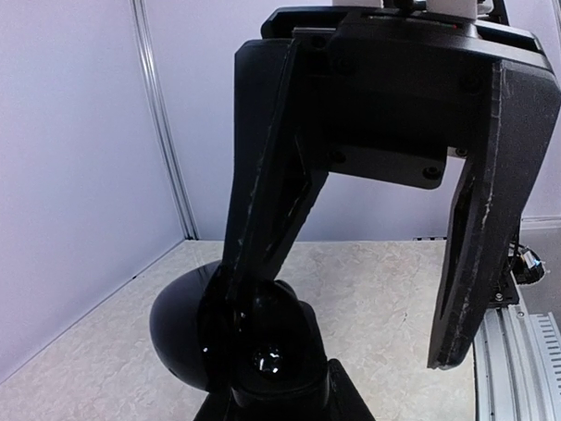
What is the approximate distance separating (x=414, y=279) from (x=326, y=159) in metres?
0.466

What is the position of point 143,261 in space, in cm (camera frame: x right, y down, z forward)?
(-36.5, 13.5, 81.1)

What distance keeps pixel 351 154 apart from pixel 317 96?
26 mm

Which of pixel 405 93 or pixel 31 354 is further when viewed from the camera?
pixel 31 354

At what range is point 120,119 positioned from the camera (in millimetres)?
752

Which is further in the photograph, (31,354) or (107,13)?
(107,13)

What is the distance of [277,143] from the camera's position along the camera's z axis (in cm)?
8.4

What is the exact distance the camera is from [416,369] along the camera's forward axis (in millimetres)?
342

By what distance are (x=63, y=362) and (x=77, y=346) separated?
4.6 centimetres

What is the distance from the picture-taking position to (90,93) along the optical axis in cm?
65.8

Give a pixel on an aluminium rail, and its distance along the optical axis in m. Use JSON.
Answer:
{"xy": [527, 359], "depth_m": 0.288}

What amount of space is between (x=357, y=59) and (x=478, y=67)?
36 millimetres

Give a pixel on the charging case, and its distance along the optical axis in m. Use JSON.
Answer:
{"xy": [258, 345], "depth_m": 0.073}

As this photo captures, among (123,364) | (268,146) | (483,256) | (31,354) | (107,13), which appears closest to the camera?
(483,256)

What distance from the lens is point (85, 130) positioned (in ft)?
2.141

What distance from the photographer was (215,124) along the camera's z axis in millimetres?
826

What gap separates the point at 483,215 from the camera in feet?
0.204

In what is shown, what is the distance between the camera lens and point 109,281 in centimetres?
70.6

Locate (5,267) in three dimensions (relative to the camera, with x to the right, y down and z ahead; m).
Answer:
(-0.528, 0.110, 0.464)
